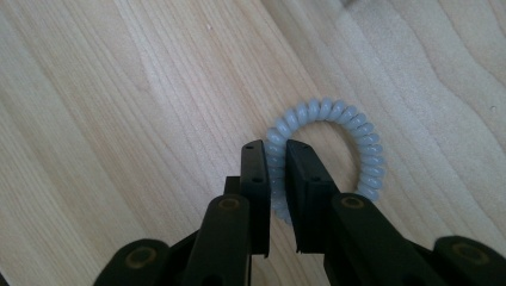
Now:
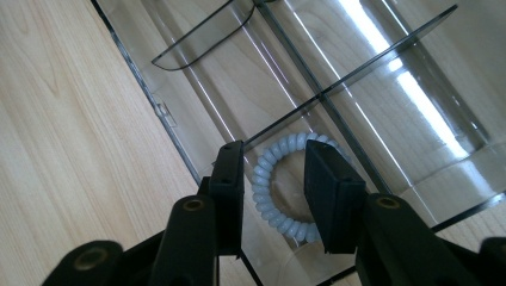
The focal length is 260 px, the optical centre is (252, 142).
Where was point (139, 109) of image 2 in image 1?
out of view
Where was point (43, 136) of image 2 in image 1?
out of view
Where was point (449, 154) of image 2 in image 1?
out of view
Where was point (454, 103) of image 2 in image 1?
out of view
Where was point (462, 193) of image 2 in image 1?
out of view
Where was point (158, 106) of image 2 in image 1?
out of view
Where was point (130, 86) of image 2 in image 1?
out of view
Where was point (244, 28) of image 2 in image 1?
out of view
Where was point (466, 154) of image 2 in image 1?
out of view
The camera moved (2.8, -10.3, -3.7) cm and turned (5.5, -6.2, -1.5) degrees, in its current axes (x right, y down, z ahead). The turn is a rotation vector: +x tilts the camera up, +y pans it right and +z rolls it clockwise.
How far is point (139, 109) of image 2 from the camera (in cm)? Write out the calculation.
In image 1: out of view, so can't triangulate
Estimated depth ≈ 15.7 cm
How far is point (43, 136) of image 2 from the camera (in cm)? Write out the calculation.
In image 1: out of view, so can't triangulate
Estimated depth ≈ 17.3 cm
